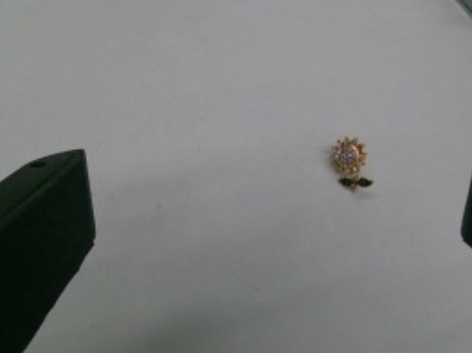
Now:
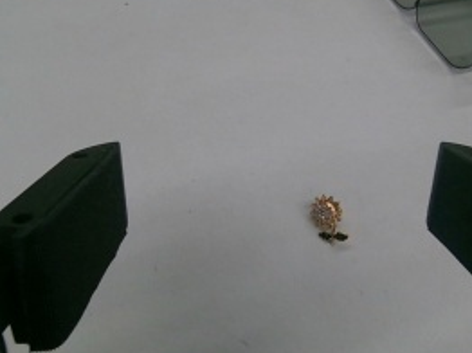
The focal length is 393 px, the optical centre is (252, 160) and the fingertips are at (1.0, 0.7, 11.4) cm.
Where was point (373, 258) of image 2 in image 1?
[400, 207]
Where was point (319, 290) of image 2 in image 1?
[339, 238]
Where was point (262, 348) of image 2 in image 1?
[274, 296]
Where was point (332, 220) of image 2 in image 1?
[355, 164]
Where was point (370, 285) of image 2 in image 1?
[395, 235]
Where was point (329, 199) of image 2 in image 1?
[353, 141]
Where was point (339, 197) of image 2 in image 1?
[364, 140]
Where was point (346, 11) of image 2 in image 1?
out of view
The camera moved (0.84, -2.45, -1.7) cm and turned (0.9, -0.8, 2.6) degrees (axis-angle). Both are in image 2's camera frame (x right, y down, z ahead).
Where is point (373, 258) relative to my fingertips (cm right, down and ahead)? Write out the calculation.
Same point in image 1: (400, 207)
Lens distortion: small
With the camera's turn undone = (400, 207) rotated by (-0.9, 0.8, -2.6) degrees = (409, 207)
Parallax in y = 207 - 258 = -51 px
Pixels from centre = 207 - 160 = 47 px
Depth = (focal length · move down - pixels from centre · move ahead) / parallax = (393 · (-2.45) - 47 · (-1.7)) / (-51) = (-962.85 - (-79.9)) / (-51) = -882.95 / (-51) = 17.3 cm
Right of the camera = (x - centre x) · depth / focal length = (373 - 252) · 17.3 / 393 = 5.3 cm
Down from the camera = (y - centre y) · depth / focal length = (258 - 160) · 17.3 / 393 = 4.3 cm
From the fingertips = (right, down, depth) - fingertips = (5.3, 4.3, 17.3) - (1.0, 0.7, 11.4) = (4.3, 3.6, 5.9) cm
Between the fingers? no
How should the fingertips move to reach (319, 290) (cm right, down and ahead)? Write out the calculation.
Same point in image 1: (339, 238)
Lens distortion: small
With the camera's turn undone = (339, 238) rotated by (-0.9, 0.8, -2.6) degrees = (349, 241)
Parallax in y = 241 - 290 = -49 px
Pixels from centre = 241 - 160 = 81 px
Depth = (focal length · move down - pixels from centre · move ahead) / parallax = (393 · (-2.45) - 81 · (-1.7)) / (-49) = (-962.85 - (-137.7)) / (-49) = -825.15 / (-49) = 16.8 cm
Right of the camera = (x - centre x) · depth / focal length = (319 - 252) · 16.8 / 393 = 2.9 cm
Down from the camera = (y - centre y) · depth / focal length = (290 - 160) · 16.8 / 393 = 5.6 cm
From the fingertips = (right, down, depth) - fingertips = (2.9, 5.6, 16.8) - (1.0, 0.7, 11.4) = (1.9, 4.9, 5.4) cm
Between the fingers? no
